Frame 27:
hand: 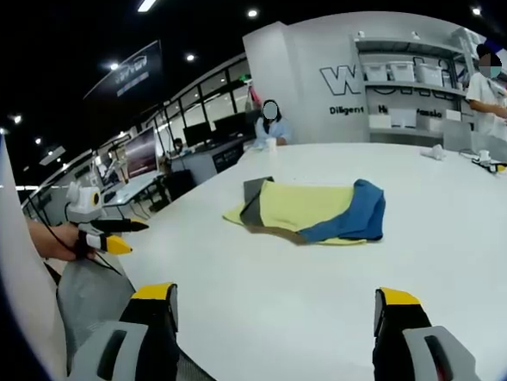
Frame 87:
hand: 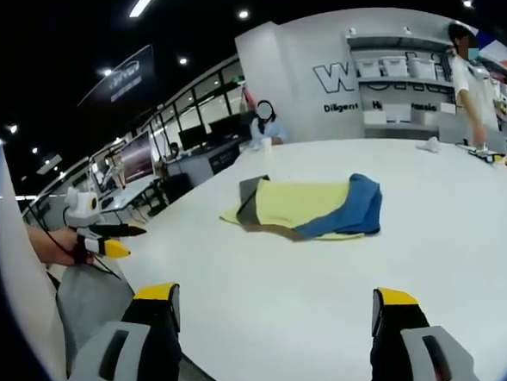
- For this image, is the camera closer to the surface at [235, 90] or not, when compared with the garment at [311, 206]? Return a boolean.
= False
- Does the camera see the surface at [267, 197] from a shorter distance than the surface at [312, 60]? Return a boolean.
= True
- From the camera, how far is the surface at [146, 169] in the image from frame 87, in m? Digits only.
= 0.8
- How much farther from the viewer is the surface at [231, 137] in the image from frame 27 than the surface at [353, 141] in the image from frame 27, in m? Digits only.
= 0.5
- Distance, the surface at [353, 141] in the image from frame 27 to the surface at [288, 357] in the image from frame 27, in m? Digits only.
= 2.8
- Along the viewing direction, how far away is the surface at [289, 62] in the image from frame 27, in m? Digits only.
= 2.2
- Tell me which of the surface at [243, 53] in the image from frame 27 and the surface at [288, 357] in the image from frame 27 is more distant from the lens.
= surface at [243, 53] in the image from frame 27
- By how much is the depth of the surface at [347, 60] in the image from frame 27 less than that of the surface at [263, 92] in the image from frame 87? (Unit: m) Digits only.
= 0.7
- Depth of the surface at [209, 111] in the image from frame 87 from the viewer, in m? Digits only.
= 4.2
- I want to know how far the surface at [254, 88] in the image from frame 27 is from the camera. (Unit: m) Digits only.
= 2.7
